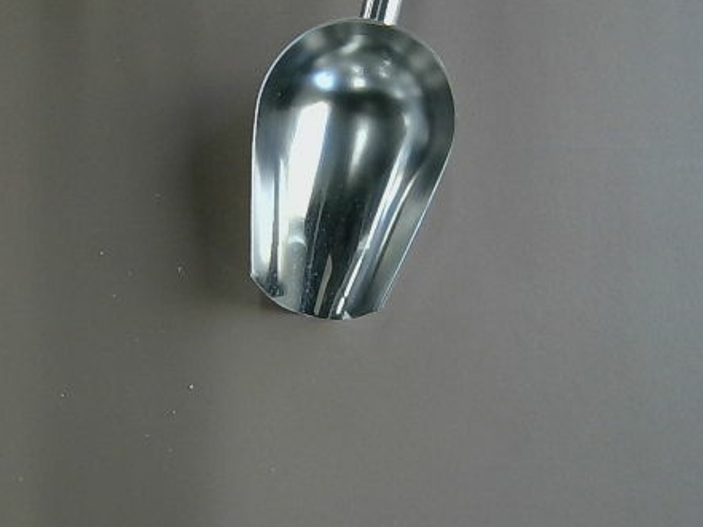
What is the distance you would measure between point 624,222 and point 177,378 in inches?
9.73

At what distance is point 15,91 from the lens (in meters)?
0.396

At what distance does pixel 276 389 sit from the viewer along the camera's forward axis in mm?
385

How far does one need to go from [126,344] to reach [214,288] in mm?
56

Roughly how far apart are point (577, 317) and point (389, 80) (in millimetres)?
155

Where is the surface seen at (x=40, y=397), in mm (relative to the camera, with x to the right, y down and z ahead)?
(-167, 72, 383)

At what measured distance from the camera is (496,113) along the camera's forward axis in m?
0.399

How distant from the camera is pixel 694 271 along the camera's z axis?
39.3cm

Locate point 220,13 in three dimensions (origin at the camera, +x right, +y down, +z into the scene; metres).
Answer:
(-0.071, -0.136, 0.401)

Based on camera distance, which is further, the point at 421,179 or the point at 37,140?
the point at 37,140

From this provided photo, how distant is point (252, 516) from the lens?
1.246 feet

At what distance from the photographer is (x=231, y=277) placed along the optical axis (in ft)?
1.278

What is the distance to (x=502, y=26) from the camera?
40.3 centimetres

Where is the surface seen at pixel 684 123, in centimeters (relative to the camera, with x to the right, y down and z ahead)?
(17.2, -7.2, 40.0)

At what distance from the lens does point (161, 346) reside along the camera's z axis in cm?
38.6

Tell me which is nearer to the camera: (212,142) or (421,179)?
(421,179)

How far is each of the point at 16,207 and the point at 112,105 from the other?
3.01 inches

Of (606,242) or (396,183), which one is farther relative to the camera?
(606,242)

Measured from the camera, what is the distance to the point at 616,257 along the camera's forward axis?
393 mm

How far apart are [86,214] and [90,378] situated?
8.9cm

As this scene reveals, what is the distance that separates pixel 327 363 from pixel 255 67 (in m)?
0.164
